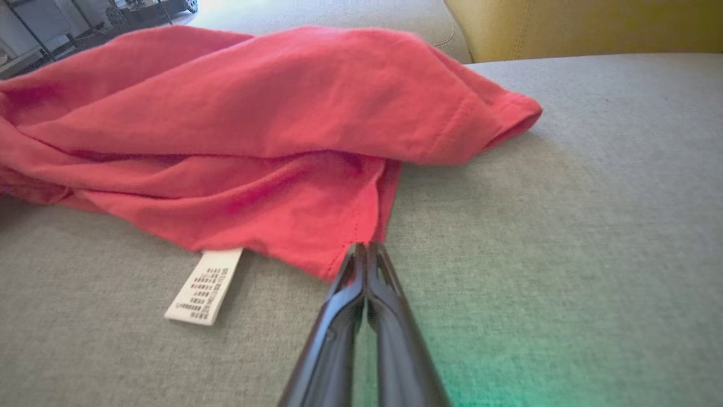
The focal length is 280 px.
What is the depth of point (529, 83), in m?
0.236
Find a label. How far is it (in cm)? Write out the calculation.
Location: (204, 285)
Endpoints: (188, 322), (216, 251)
Span in the image = √((216 - 188)² + (322 - 251)²) = 76 px
Physical span ≈ 3.4 cm
Distance from the camera = focal length × physical span / span in the image = 280 × 3.4 / 76 = 12.5 cm
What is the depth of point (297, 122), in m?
0.146
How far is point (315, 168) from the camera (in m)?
0.157
